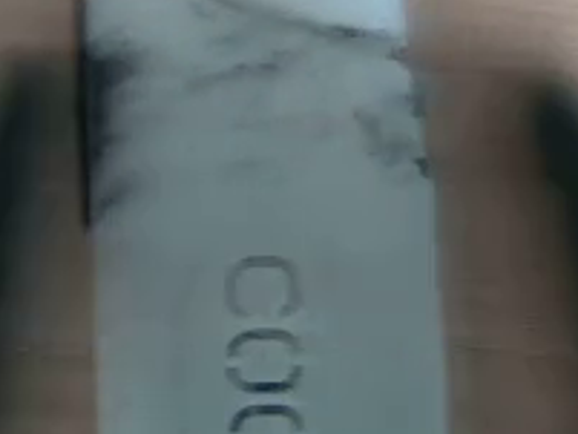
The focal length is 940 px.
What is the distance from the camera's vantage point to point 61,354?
13.8 cm

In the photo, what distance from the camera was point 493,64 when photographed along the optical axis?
15.2 centimetres

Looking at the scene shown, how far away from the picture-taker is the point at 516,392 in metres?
0.15

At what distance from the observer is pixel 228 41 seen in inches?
4.52
